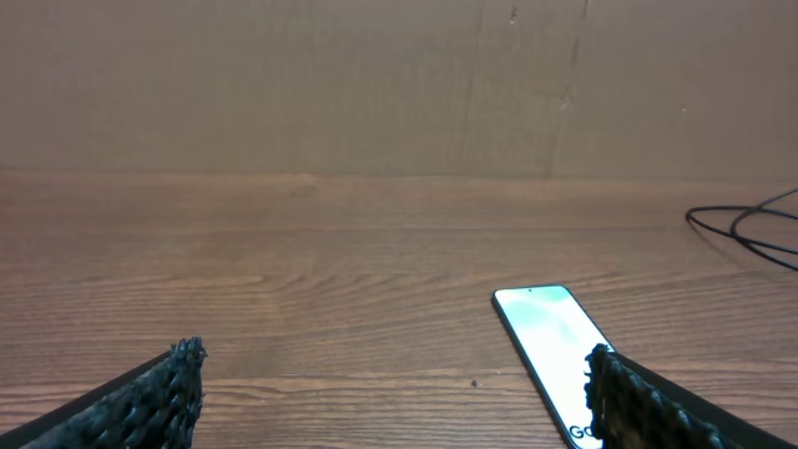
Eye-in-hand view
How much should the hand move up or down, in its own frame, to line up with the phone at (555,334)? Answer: down: 15.5 centimeters
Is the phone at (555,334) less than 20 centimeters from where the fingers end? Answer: no
